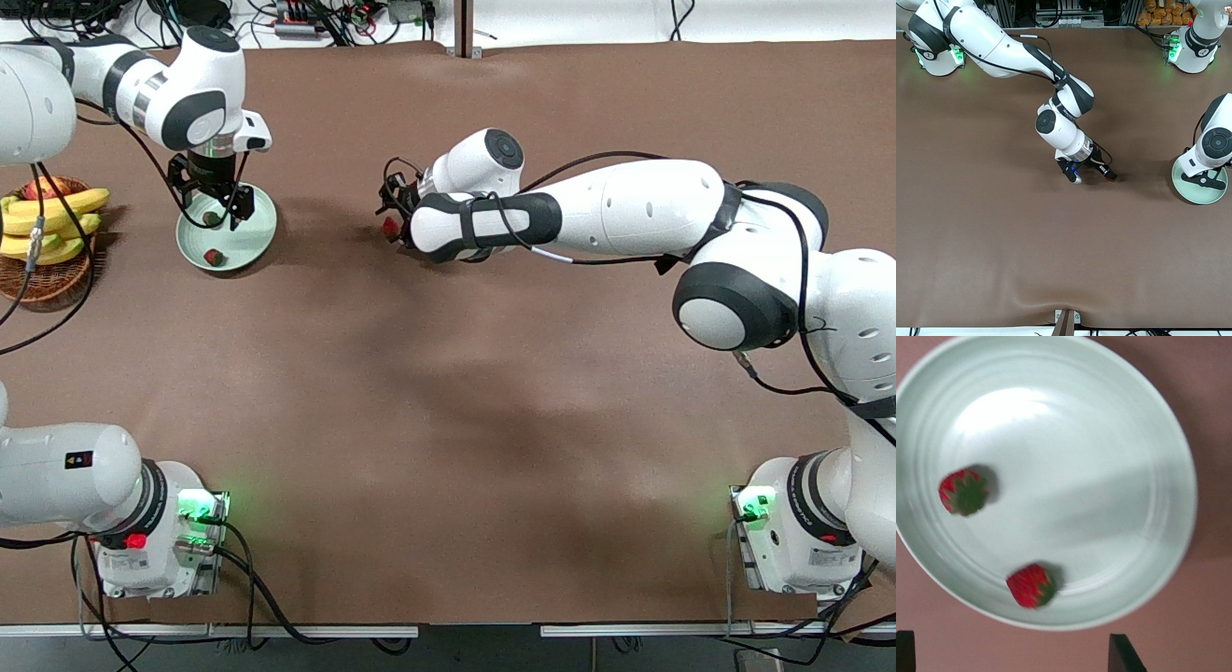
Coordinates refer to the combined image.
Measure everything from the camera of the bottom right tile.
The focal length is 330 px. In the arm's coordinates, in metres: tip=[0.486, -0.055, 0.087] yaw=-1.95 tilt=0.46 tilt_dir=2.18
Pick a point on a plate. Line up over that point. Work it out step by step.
Plate: at (1116, 448)
Spot straight below the gripper: (1050, 559)
Error right in the picture ≈ 0.039 m
Error up in the picture ≈ 0.083 m
Picture right, in the arm's axes = (cos(yaw), sin(yaw)) = (cos(-1.95), sin(-1.95)) = (-0.370, -0.929)
Picture up, in the arm's axes = (-sin(yaw), cos(yaw)) = (0.929, -0.370)
Move = error right * picture right + error up * picture up = 0.039 * (-0.370, -0.929) + 0.083 * (0.929, -0.370) = (0.063, -0.067) m
Goal = tip + move = (0.486, -0.055) + (0.063, -0.067) = (0.549, -0.122) m
Length of the move = sqrt(0.063^2 + (-0.067)^2) = 0.092 m
Lined up to begin with (within 0.02 m)? 0.092 >= 0.02, so no
